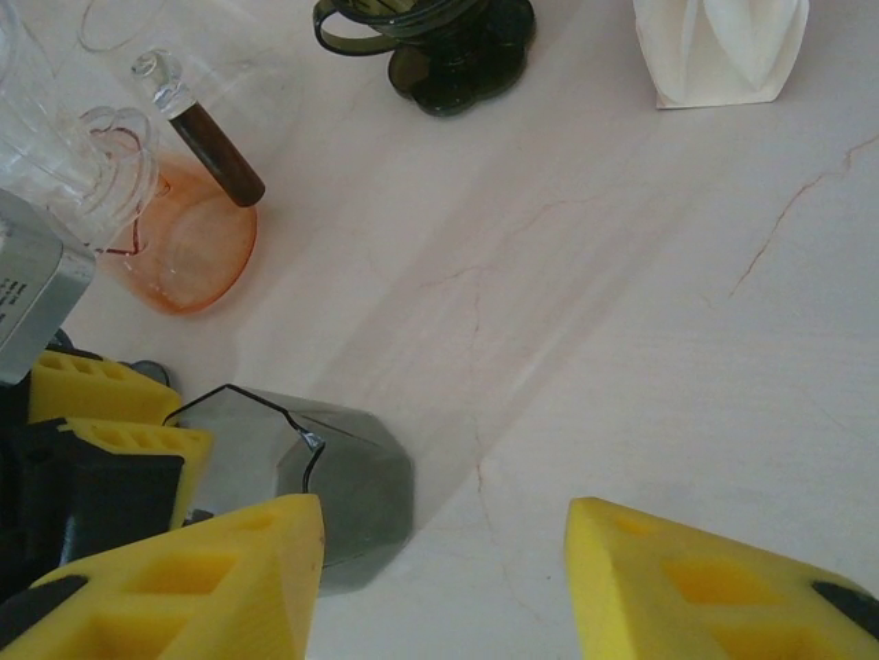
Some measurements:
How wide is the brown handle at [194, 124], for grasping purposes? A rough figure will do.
Something like 2 centimeters.
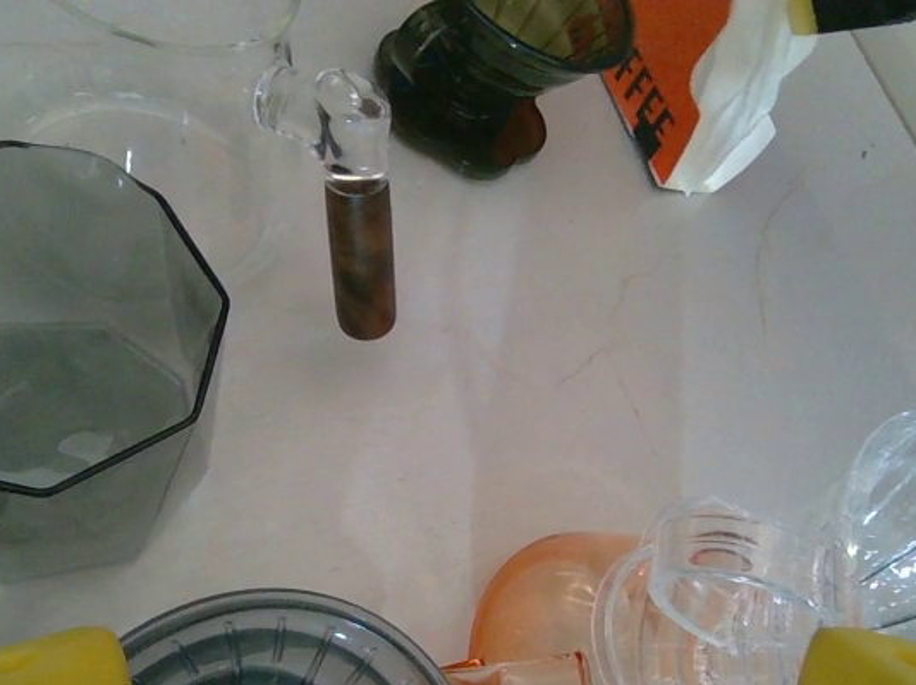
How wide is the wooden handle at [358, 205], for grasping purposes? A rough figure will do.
Something like 2 centimeters.
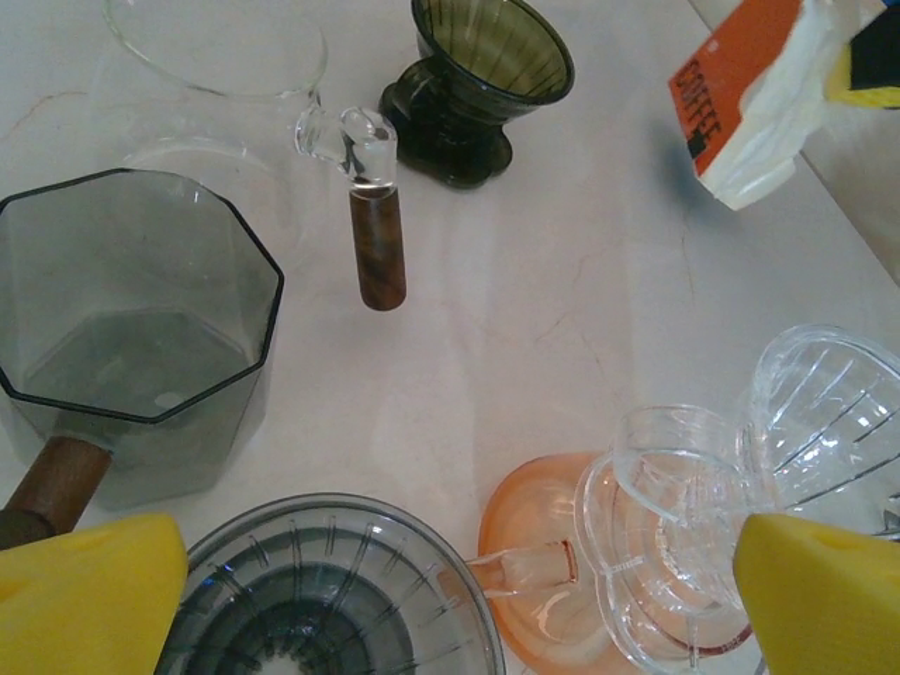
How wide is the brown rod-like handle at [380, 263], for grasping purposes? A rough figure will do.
Something like 2 centimeters.
